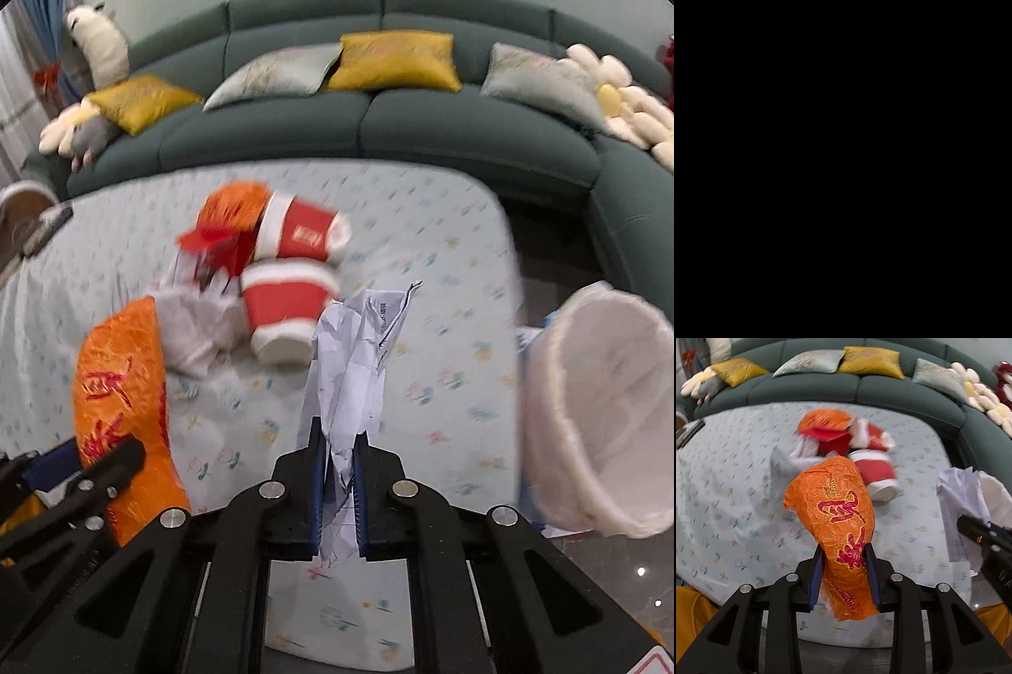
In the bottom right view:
the orange wrapper at (835, 508) depth value ... 12 centimeters
front-most of the surface at (933, 486), the surface at (818, 436) ... The surface at (818, 436)
range to the surface at (817, 418) ... 33 centimeters
camera range to the surface at (856, 520) ... 12 centimeters
sensor-to-surface at (922, 483) distance ... 30 centimeters
